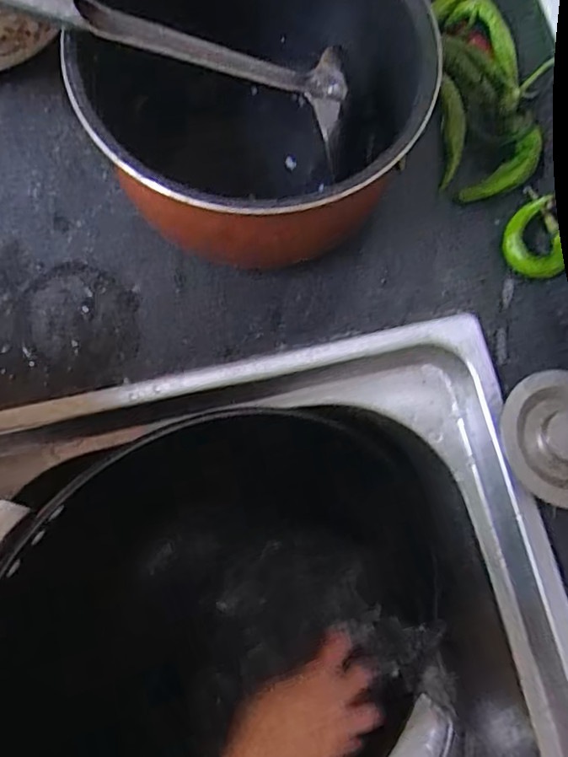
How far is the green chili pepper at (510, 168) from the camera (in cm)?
42.4
